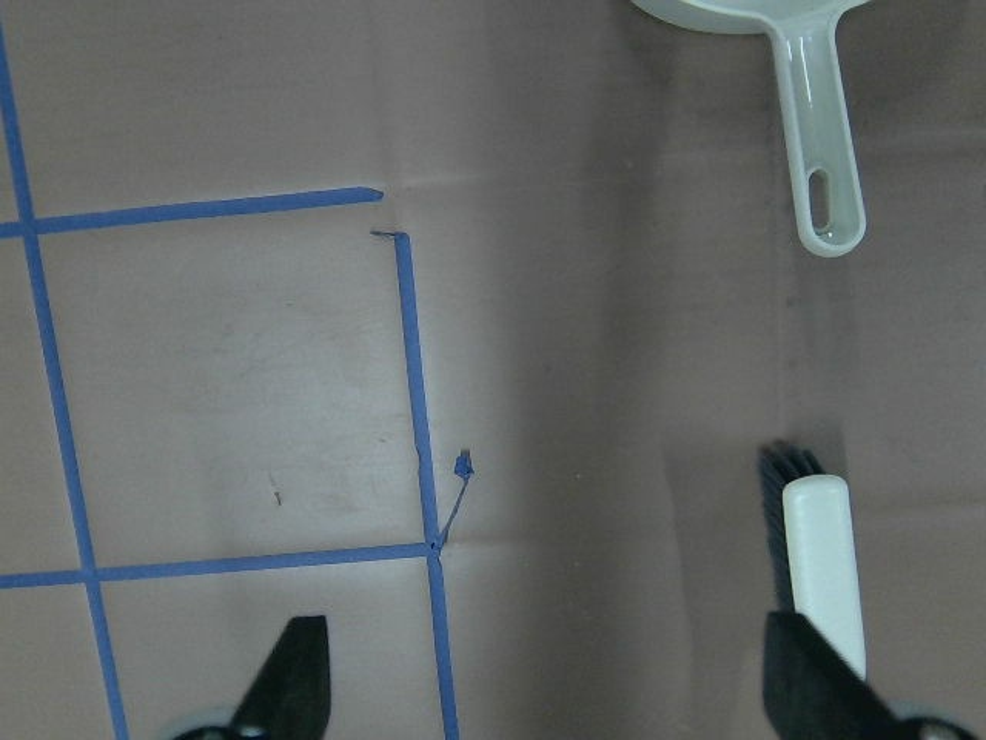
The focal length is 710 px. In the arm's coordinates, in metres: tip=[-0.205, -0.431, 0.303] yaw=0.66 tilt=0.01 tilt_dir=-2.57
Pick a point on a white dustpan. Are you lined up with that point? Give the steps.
White dustpan: at (798, 26)
Going straight down, the gripper lands at: (524, 406)
Gap right in the picture ~ 0.148 m
Gap up in the picture ~ 0.212 m
Picture right, in the arm's axes = (cos(yaw), sin(yaw)) = (cos(0.66), sin(0.66)) = (0.790, 0.613)
Picture up, in the arm's axes = (-sin(yaw), cos(yaw)) = (-0.613, 0.790)
Move = gap right * picture right + gap up * picture up = 0.148 * (0.790, 0.613) + 0.212 * (-0.613, 0.790) = (-0.013, 0.258) m
Goal = tip + move = (-0.205, -0.431) + (-0.013, 0.258) = (-0.218, -0.173) m
Length of the move = sqrt((-0.013)**2 + 0.258**2) = 0.258 m
Lined up (within 0.02 m)? 0.258 >= 0.02, so no
